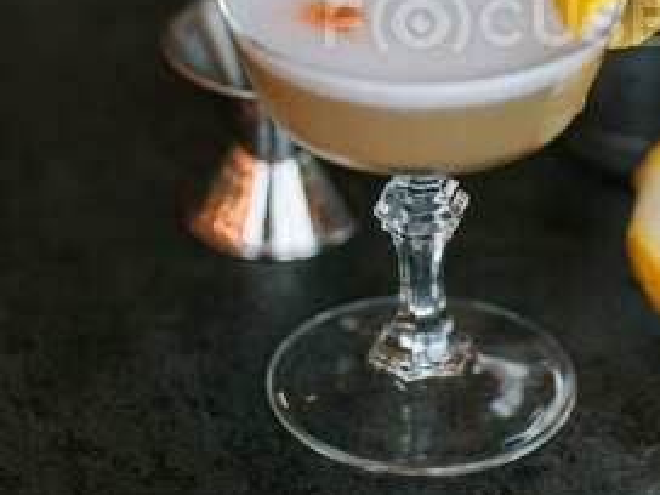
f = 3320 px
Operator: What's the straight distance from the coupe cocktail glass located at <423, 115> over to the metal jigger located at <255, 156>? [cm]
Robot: 13.9 cm
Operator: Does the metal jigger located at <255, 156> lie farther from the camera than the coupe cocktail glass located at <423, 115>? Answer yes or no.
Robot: yes
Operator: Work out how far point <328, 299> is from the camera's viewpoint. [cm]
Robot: 85.7 cm
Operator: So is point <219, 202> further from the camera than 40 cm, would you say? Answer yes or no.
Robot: yes
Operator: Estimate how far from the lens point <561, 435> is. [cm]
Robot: 80.7 cm
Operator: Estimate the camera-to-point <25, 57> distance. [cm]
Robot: 96.5 cm
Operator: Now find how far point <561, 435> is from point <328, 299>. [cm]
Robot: 8.2 cm
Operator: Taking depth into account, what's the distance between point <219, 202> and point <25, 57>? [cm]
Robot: 11.2 cm
